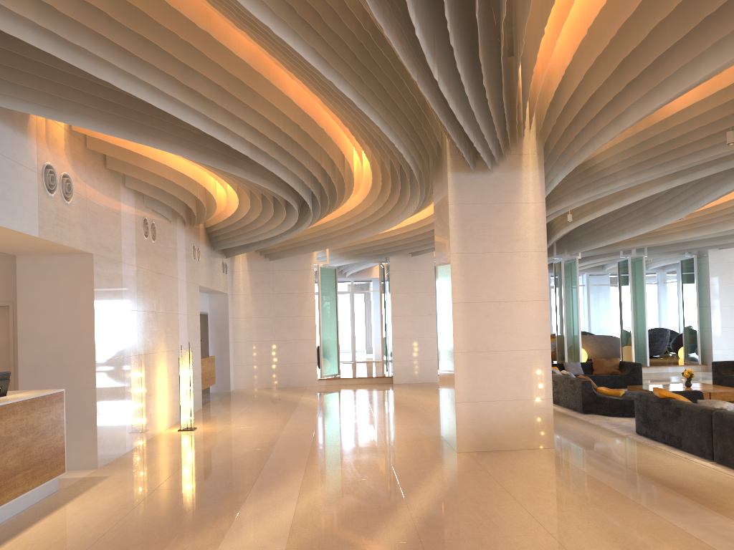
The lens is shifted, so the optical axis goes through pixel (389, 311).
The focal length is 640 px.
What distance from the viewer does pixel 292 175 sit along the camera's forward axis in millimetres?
8447

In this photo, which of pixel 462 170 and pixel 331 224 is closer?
pixel 462 170

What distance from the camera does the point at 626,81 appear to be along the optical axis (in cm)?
557

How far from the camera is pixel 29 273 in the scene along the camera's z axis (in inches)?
301

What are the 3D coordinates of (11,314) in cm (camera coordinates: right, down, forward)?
(-463, 4, 778)

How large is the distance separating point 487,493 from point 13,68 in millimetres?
5476

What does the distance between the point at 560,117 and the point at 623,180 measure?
2185 mm

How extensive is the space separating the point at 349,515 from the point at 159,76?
3957mm

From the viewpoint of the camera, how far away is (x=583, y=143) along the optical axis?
716cm

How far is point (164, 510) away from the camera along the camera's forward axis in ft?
18.9

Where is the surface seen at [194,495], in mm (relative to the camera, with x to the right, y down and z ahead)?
(-1923, 1817, 6286)

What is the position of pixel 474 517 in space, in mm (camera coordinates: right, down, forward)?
(714, 1712, 5286)

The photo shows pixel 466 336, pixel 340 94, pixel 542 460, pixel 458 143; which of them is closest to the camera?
pixel 340 94

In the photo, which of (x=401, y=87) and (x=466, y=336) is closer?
(x=401, y=87)

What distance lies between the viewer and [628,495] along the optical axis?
19.0 feet

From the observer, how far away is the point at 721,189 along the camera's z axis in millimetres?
9956

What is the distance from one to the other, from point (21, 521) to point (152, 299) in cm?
496

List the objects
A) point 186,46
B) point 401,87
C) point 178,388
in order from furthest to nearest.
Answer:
point 178,388, point 401,87, point 186,46

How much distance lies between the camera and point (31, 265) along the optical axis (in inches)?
301

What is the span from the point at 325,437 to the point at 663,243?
37.5 ft

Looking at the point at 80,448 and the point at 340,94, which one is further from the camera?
the point at 80,448

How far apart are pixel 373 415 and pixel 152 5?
820 centimetres

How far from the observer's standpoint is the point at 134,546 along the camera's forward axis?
4821 mm
